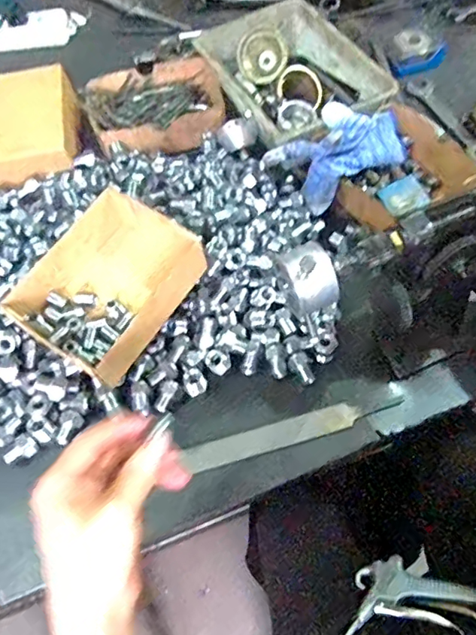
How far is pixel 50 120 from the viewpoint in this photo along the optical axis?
2.223 ft

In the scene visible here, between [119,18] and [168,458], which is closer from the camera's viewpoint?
[168,458]

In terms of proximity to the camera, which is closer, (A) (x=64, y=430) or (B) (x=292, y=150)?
(A) (x=64, y=430)

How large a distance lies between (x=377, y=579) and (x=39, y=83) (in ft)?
2.410

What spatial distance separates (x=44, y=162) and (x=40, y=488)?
46.9 centimetres

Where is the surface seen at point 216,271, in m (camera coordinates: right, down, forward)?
(-0.023, -0.048, 0.549)

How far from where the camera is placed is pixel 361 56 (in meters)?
0.681

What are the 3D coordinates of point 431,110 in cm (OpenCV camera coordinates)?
(26.8, -28.5, 71.6)

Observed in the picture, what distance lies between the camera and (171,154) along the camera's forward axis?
0.665 m

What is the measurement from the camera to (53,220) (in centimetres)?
63.0

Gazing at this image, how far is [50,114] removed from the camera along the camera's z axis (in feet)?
2.236

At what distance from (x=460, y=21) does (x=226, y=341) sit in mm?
718

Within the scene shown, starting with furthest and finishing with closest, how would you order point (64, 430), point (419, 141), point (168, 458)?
point (419, 141) > point (64, 430) > point (168, 458)

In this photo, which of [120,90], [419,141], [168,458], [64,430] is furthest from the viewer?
[120,90]

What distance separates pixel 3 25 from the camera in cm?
85.0

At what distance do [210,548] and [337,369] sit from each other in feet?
1.969

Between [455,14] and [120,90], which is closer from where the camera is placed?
[120,90]

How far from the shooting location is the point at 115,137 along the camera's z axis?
663 millimetres

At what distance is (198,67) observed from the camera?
0.747m

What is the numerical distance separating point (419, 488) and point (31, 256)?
519 millimetres

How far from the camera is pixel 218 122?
67.8 centimetres

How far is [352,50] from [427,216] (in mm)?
409

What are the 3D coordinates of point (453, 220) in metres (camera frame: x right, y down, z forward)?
(0.163, -0.074, 0.388)
